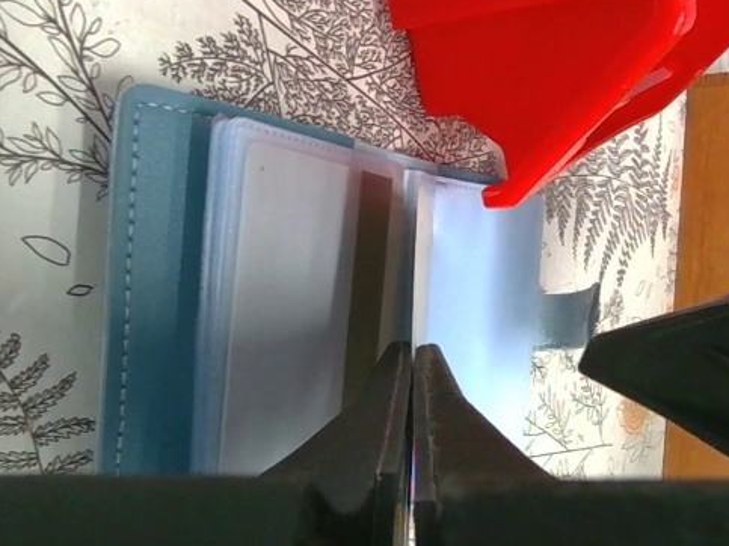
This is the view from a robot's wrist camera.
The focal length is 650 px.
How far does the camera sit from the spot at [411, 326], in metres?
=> The spot at [411, 326] is at a depth of 0.172 meters.
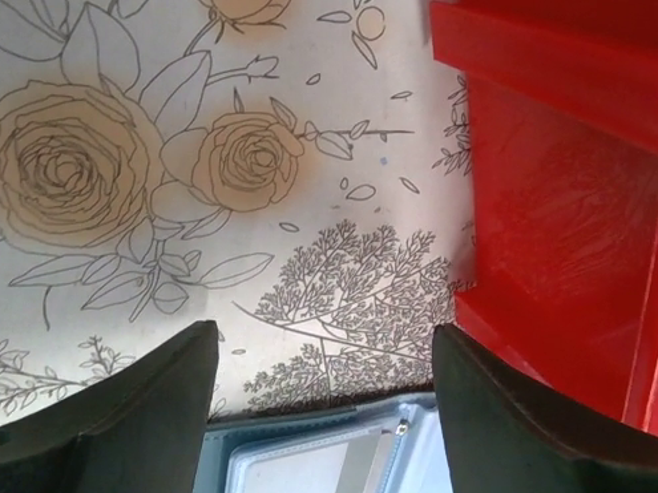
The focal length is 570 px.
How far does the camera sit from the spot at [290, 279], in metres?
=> The spot at [290, 279] is at a depth of 0.163 meters.
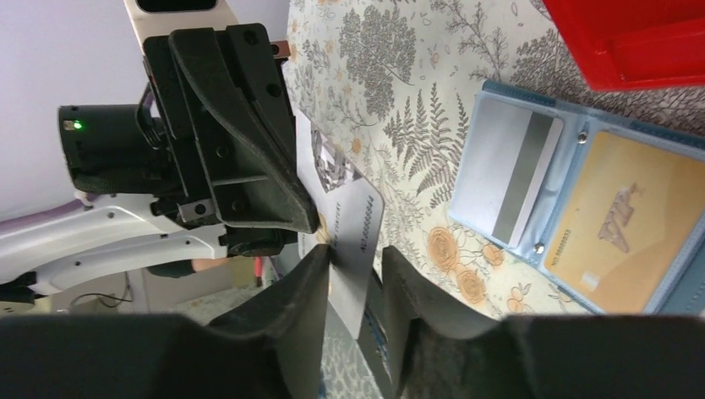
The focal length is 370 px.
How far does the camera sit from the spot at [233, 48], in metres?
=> The spot at [233, 48] is at a depth of 0.188 meters.
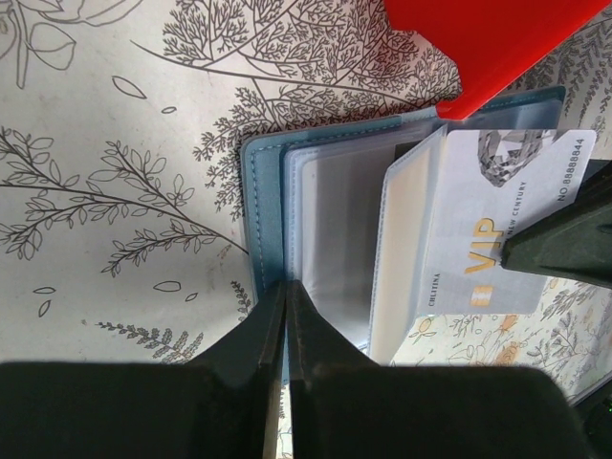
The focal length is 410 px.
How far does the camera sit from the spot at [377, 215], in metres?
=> The spot at [377, 215] is at a depth of 0.153 meters.
